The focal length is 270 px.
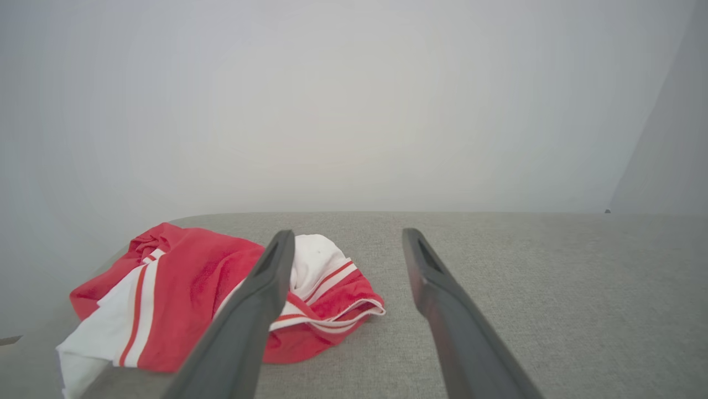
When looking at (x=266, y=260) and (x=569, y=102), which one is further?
(x=569, y=102)

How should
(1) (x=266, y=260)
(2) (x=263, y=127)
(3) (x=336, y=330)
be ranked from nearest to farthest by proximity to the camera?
(1) (x=266, y=260) < (3) (x=336, y=330) < (2) (x=263, y=127)

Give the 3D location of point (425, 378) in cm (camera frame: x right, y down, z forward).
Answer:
(5.7, 14.5, 20.9)

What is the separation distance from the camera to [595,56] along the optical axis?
50.2 centimetres

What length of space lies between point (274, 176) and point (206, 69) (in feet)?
0.751

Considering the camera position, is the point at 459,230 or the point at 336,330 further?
the point at 459,230

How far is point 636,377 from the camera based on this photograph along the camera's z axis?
20.0cm

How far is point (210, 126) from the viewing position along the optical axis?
1.709ft

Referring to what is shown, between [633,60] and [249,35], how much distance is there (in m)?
0.741

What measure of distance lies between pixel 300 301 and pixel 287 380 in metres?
0.064

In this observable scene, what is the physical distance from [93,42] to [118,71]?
0.059 m

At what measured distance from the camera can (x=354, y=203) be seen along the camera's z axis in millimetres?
608

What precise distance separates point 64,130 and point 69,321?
0.442 meters

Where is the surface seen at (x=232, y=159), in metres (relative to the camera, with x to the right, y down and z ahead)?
(-0.244, -0.070, 0.552)

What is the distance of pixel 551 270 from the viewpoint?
0.308 metres

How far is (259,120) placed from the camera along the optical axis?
0.519m

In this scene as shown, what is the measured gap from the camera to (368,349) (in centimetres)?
23.1

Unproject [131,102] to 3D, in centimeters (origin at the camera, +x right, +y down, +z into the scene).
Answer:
(-41.4, -17.1, 49.3)

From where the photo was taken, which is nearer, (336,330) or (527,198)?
(336,330)

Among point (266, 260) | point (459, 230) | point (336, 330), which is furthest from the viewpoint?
point (459, 230)

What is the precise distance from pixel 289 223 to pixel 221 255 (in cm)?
19.0

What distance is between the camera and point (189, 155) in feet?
1.788

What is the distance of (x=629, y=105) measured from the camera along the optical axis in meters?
0.546
